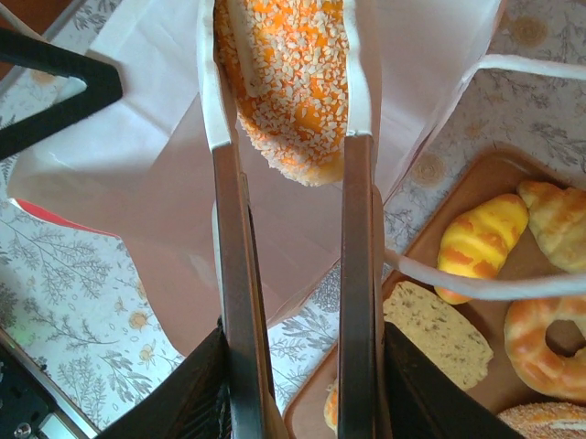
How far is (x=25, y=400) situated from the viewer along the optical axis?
1.247ft

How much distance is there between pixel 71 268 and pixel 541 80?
1.892 ft

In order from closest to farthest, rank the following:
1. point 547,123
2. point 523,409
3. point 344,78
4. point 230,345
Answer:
point 230,345 < point 344,78 < point 523,409 < point 547,123

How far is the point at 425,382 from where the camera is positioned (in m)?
0.06

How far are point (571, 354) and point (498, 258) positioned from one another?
0.387 feet

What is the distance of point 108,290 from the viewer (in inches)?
15.93

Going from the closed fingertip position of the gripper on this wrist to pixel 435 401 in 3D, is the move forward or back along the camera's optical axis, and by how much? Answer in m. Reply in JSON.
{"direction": "back", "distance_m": 0.040}

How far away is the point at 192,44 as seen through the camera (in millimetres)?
176

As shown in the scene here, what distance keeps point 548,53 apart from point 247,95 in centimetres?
43.5

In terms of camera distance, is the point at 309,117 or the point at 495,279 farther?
the point at 495,279

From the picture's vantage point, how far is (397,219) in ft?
1.25

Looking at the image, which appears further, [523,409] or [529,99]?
[529,99]

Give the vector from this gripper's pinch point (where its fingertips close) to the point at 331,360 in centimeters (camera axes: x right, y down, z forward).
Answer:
(3.6, 10.6, 26.1)

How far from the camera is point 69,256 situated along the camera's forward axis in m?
0.42

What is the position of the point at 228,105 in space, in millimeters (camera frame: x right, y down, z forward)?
(-20, -36, 108)

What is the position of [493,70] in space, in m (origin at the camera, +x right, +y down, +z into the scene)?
(0.226, -0.172, 0.400)

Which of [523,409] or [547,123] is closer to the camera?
[523,409]

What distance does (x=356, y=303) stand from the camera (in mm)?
78

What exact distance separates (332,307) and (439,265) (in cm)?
11.5

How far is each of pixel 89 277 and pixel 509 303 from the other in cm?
45.4

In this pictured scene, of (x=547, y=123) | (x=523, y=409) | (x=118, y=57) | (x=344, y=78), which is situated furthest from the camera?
(x=547, y=123)

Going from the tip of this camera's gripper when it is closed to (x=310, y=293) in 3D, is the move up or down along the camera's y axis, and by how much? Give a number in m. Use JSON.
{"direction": "down", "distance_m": 0.040}

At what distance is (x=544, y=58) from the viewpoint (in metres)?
0.40

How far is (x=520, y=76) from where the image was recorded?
1.296ft

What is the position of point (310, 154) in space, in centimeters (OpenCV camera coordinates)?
(0.6, -2.4, 12.6)

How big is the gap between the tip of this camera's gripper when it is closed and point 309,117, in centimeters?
7.2

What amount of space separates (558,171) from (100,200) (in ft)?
1.39
